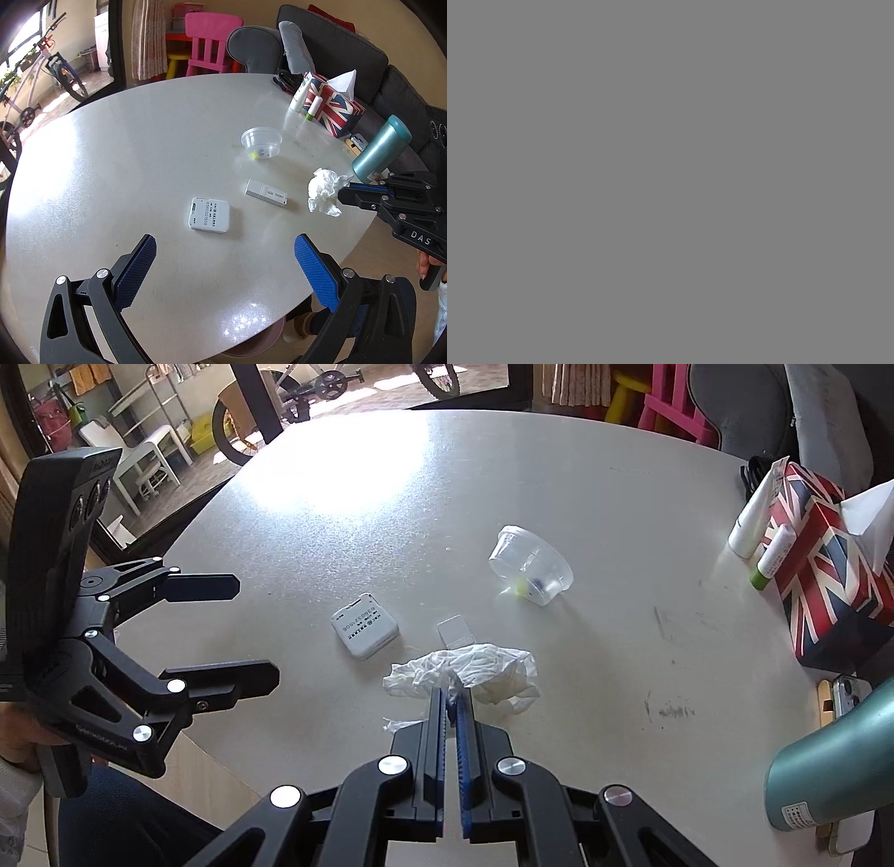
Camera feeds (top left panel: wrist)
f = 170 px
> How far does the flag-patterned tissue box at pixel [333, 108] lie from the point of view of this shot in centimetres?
32.2 centimeters.
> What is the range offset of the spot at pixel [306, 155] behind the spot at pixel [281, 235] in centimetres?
8.9 centimeters.
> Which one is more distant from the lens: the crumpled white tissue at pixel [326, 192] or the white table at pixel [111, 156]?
The white table.
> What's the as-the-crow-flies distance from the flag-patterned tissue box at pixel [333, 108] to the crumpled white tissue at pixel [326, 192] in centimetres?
31.3 centimeters.
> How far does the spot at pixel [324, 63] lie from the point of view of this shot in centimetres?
73.3 centimeters.
